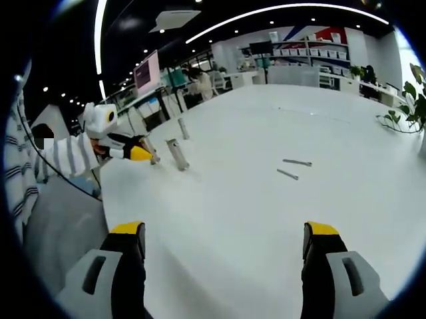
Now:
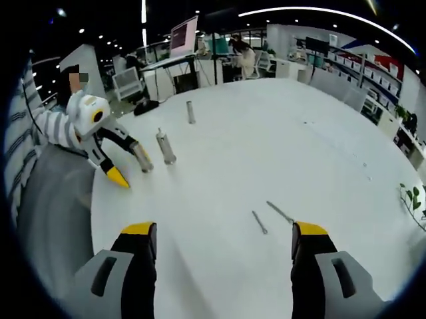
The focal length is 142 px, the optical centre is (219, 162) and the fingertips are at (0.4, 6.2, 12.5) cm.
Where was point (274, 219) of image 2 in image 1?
[297, 168]
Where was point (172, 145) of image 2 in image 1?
[182, 152]
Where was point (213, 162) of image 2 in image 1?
[223, 155]
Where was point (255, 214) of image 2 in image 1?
[280, 170]
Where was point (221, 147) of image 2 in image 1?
[223, 144]
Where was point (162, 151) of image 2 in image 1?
[175, 158]
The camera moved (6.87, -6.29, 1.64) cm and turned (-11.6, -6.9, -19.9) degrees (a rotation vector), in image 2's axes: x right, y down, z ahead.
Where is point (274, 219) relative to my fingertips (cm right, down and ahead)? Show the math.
In image 1: (297, 168)
Lens distortion: noticeable, but triangulation still works here
Without the rotation = (297, 168) rotated by (11.6, 6.9, 19.9) degrees = (318, 170)
Shift in y = 170 - 219 = -49 px
Pixels from centre = 170 - 162 = 8 px
Depth = (focal length * move down - pixels from centre * move ahead) / shift = (142 * (-6.29) - 8 * 1.64) / (-49) = (-893.18 - 13.12) / (-49) = -906.3 / (-49) = 18.5 cm
Right of the camera ≈ 8.1 cm
Down from the camera ≈ 8.5 cm
From the fingertips = (right, down, depth) - fingertips = (8.1, 8.5, 18.5) - (0.4, 6.2, 12.5) = (7.7, 2.3, 6.0) cm
Between the fingers? no
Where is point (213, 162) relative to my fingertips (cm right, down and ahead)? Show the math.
In image 1: (223, 155)
Lens distortion: small
Without the rotation = (223, 155) rotated by (11.6, 6.9, 19.9) degrees = (248, 131)
Shift in x = 248 - 213 = 35 px
Pixels from centre = 248 - 219 = 29 px
Depth = (focal length * move right - pixels from centre * move ahead) / shift = (142 * 6.87 - 29 * 1.64) / 35 = (975.54 - 47.56) / 35 = 927.98 / 35 = 26.5 cm
Right of the camera = (x - centre x) * depth / focal length = (213 - 219) * 26.5 / 142 = -1.1 cm
Down from the camera = (y - centre y) * depth / focal length = (162 - 162) * 26.5 / 142 = 0.0 cm
From the fingertips = (right, down, depth) - fingertips = (-1.1, 0.0, 26.5) - (0.4, 6.2, 12.5) = (-1.5, -6.2, 14.0) cm
Between the fingers? no
